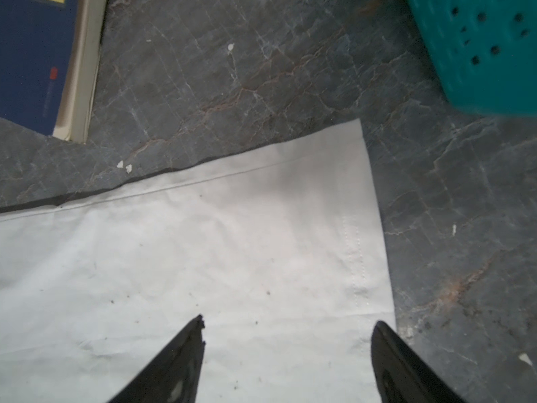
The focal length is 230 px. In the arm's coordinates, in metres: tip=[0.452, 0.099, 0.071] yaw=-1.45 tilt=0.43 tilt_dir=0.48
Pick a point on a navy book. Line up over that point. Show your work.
Navy book: at (25, 28)
Going straight down, the gripper lands at: (300, 275)
Gap right in the image ~ -0.180 m
Gap up in the image ~ 0.153 m
Image right, in the arm's axes = (cos(yaw), sin(yaw)) = (cos(-1.45), sin(-1.45)) = (0.121, -0.993)
Image up, in the arm's axes = (-sin(yaw), cos(yaw)) = (0.993, 0.121)
Move = gap right * image right + gap up * image up = -0.180 * (0.121, -0.993) + 0.153 * (0.993, 0.121) = (0.130, 0.197) m
New position = tip + move = (0.452, 0.099) + (0.130, 0.197) = (0.582, 0.296) m
Distance to move = sqrt(0.130**2 + 0.197**2) = 0.236 m
Lined up before moving (within 0.02 m)? 0.236 >= 0.02, so no
